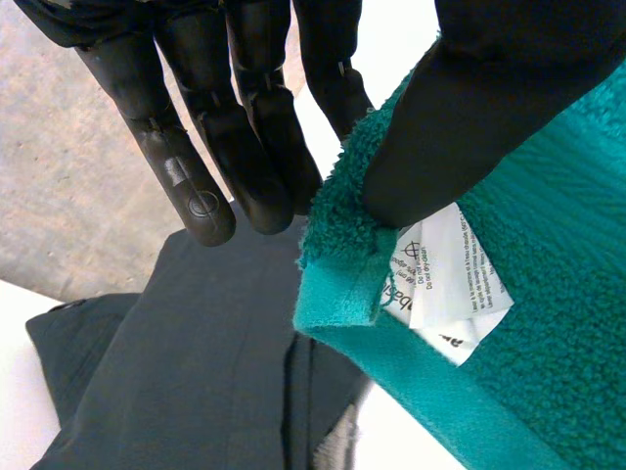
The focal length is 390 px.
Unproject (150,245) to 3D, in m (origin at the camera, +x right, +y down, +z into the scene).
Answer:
(-0.249, 0.011, 0.582)

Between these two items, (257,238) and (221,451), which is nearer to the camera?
(221,451)

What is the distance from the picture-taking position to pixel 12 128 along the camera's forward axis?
0.475 m

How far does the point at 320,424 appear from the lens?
18.1 cm

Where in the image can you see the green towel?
(558, 323)

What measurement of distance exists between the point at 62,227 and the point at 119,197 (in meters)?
0.088

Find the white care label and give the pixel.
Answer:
(446,284)

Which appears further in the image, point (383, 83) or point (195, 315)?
point (383, 83)

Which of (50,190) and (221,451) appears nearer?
(221,451)

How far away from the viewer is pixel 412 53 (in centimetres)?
33.8

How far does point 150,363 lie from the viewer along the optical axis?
0.794 feet

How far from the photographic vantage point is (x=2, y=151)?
1.572 ft

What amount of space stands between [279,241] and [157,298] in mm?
110

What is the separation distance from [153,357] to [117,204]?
0.372m

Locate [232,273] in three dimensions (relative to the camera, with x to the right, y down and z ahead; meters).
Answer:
(-0.056, 0.024, 0.263)

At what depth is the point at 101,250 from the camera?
22.03 inches

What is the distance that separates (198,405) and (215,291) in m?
0.078

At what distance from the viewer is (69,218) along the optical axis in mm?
531

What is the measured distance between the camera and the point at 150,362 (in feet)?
0.797
